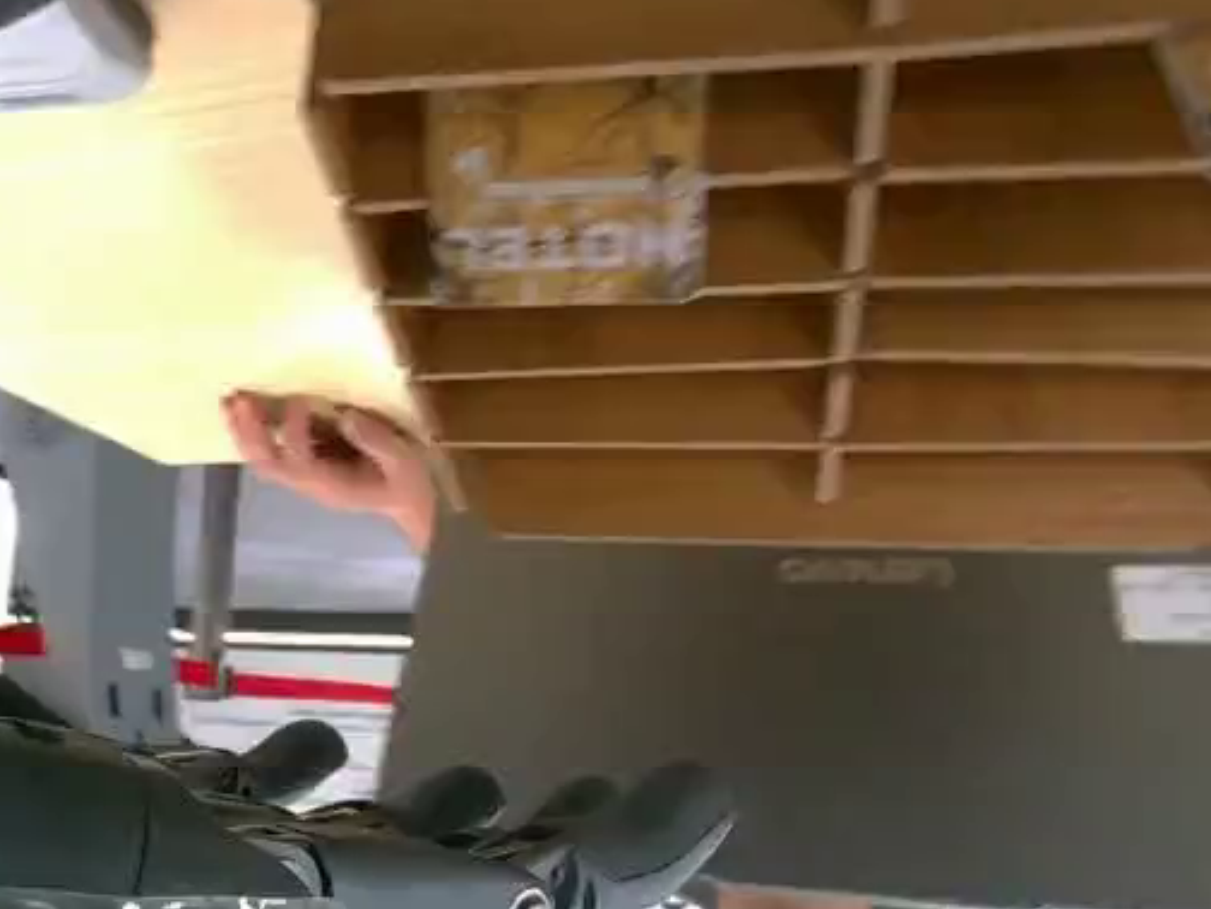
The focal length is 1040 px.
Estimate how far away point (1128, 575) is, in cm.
34.5
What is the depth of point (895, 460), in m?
0.29
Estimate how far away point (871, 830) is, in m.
0.33
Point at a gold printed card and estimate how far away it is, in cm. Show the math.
Position in the image: (563, 188)
Edge pixels: (429, 195), (708, 187)
Size in the image = sqrt((708 - 429)^2 + (195 - 187)^2) = 279 px
Real size ≈ 5.8 cm
Depth = focal length * real size / size in the image = 1040 * 5.8 / 279 = 21.6 cm
